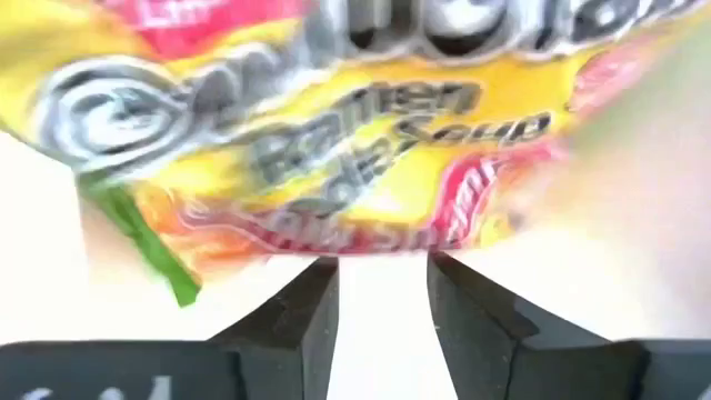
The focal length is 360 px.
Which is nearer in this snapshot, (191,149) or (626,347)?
(626,347)

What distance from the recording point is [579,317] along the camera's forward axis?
0.16m

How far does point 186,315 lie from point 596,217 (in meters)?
0.17

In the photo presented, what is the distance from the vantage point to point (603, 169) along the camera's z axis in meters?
0.15

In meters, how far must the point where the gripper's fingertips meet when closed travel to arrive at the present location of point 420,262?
0.04

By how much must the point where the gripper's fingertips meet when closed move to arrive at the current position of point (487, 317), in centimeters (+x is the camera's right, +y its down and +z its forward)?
(1.5, 0.4, -4.1)

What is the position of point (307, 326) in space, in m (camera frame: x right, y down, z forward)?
(-0.008, 0.021, 0.061)

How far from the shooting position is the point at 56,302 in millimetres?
130

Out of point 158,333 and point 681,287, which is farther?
point 681,287

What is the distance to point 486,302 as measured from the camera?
7.2 cm

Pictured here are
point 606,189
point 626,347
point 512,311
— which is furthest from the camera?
point 606,189

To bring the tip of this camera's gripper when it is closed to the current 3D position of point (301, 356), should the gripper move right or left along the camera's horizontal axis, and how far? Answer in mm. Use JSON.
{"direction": "left", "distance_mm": 19}

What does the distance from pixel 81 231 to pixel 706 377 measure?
163 millimetres

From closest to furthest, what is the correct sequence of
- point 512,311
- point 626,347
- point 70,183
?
point 626,347, point 512,311, point 70,183

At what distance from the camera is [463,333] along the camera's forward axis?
0.260 feet

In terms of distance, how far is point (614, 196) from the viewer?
154mm

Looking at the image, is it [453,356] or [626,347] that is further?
[453,356]

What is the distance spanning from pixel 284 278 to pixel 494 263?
0.09 m

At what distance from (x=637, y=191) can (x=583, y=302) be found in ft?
0.18

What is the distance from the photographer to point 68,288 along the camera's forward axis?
0.428ft

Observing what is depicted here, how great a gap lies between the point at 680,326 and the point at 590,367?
178mm

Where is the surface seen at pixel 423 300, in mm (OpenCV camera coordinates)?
(29, 40, 148)

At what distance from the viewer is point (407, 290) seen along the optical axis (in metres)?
0.15

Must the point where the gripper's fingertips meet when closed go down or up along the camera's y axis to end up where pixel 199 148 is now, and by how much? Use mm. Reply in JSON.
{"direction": "up", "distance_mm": 31}

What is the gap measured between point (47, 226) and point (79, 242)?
1.2 centimetres

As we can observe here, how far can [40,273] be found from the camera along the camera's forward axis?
129mm

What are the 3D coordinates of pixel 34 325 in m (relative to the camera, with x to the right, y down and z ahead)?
(-0.117, 0.045, 0.130)
